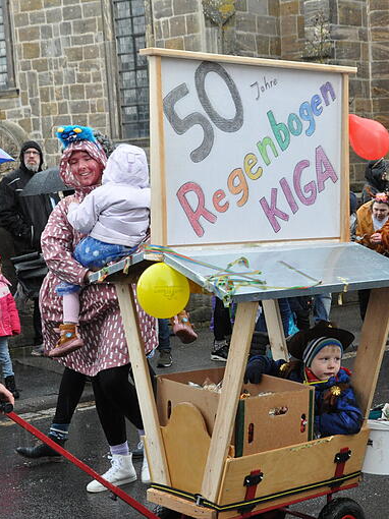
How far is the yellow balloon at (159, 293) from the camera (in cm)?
356.4
